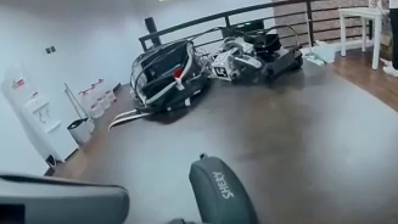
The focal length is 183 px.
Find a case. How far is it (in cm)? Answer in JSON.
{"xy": [222, 192], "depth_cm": 22.1}
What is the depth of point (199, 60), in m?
0.707
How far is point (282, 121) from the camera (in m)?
0.379
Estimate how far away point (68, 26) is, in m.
2.775
